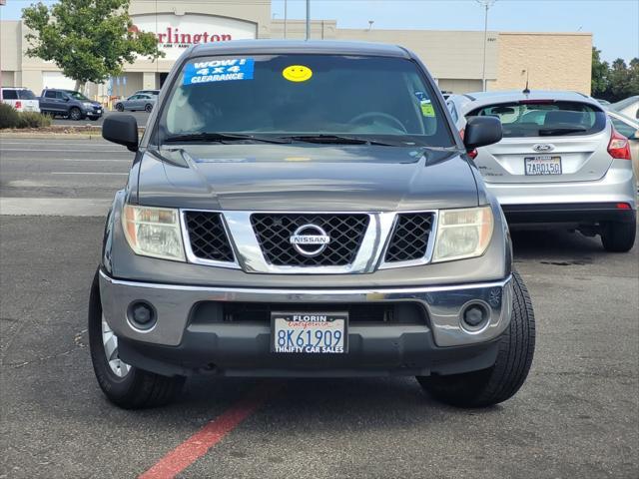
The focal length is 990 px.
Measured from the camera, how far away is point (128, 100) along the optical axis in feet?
187

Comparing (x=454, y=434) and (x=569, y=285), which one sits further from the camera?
(x=569, y=285)

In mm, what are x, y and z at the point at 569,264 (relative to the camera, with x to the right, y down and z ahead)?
(2289, 233, 9070)

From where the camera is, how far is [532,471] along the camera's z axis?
3.96m

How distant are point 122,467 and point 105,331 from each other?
0.84m

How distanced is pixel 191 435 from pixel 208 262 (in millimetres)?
859

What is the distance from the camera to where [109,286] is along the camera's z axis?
4.08m

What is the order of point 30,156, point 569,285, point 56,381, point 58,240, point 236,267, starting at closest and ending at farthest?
point 236,267 < point 56,381 < point 569,285 < point 58,240 < point 30,156

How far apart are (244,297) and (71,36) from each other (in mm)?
41439

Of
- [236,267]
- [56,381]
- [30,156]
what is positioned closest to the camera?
[236,267]

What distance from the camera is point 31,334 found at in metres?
6.05

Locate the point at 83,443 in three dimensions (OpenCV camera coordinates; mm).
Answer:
(-1001, 866, 4203)

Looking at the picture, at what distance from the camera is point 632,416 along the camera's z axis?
4.67 meters

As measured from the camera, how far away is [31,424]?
4.44 meters

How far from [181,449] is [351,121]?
2022 millimetres

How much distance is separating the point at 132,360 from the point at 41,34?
41797 millimetres

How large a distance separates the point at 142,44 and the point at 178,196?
4217cm

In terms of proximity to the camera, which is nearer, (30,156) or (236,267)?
(236,267)

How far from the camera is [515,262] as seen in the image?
914cm

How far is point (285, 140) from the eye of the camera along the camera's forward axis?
4.96 m

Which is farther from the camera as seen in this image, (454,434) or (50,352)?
(50,352)

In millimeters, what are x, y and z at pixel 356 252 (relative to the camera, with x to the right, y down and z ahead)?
(149, 54, 3936)

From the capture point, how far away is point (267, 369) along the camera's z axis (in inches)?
157
